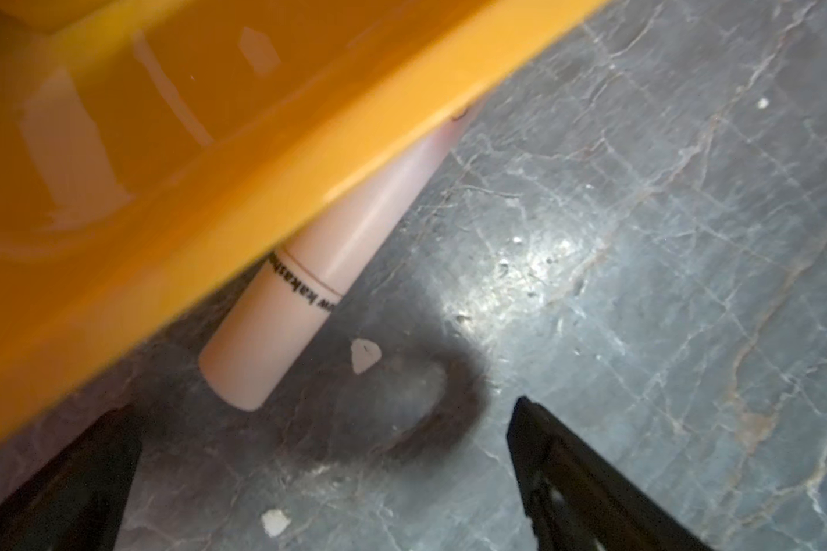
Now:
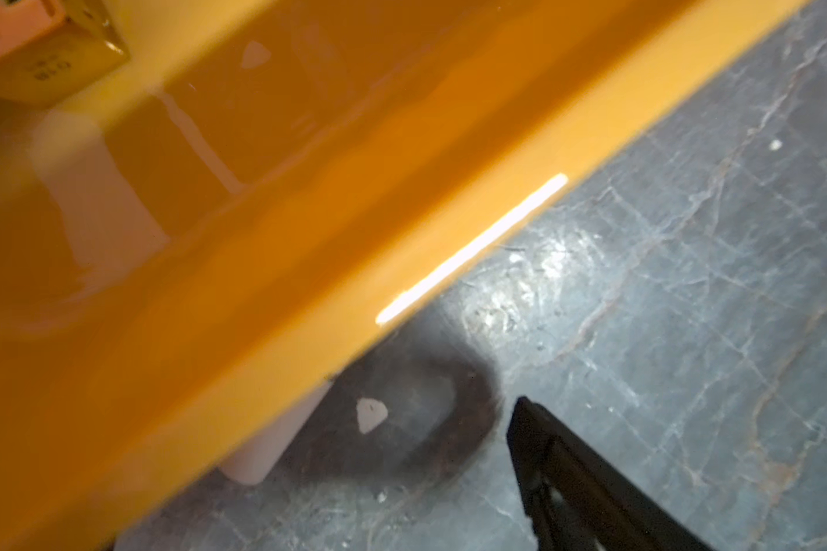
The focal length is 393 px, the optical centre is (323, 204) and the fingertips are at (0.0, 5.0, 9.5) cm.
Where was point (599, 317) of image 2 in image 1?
[590, 265]
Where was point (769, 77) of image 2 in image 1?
[758, 36]
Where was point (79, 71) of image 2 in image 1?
out of view
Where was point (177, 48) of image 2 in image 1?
out of view
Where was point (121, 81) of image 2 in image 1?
[123, 11]
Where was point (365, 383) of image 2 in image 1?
[359, 324]
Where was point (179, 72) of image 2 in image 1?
[180, 7]
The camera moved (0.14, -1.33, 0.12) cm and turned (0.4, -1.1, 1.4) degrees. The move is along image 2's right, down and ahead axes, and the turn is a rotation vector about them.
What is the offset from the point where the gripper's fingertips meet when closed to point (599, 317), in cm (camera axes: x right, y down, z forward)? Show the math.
Same point in image 1: (590, 265)
Lens distortion: small
Corrected for the turn = (590, 265) rotated by (-0.4, 1.1, -1.4) degrees = (603, 262)
Shift in y = 262 - 317 = -55 px
Pixels from centre = 262 - 204 = 58 px
Depth = (focal length * move down - pixels from centre * move ahead) / shift = (393 * (-1.33) - 58 * 0.12) / (-55) = (-522.69 - 6.96) / (-55) = -529.65 / (-55) = 9.6 cm
Right of the camera ~ 6.8 cm
Down from the camera ~ 2.6 cm
Offset = (right, down, depth) - fingertips = (6.8, 2.6, 9.6) - (0.0, 5.0, 9.5) = (6.8, -2.4, 0.1) cm
Between the fingers? no
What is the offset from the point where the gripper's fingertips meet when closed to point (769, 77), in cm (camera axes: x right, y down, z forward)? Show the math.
Same point in image 1: (758, 36)
Lens distortion: small
Corrected for the turn = (758, 36) rotated by (-0.4, 1.1, -1.4) degrees = (769, 25)
Shift in y = 25 - 77 = -52 px
Pixels from centre = 25 - 204 = -179 px
Depth = (focal length * move down - pixels from centre * move ahead) / shift = (393 * (-1.33) - (-179) * 0.12) / (-52) = (-522.69 - (-21.48)) / (-52) = -501.21 / (-52) = 9.6 cm
Right of the camera ~ 10.9 cm
Down from the camera ~ -2.9 cm
Offset = (right, down, depth) - fingertips = (10.9, -2.9, 9.6) - (0.0, 5.0, 9.5) = (10.9, -7.9, 0.1) cm
Between the fingers? no
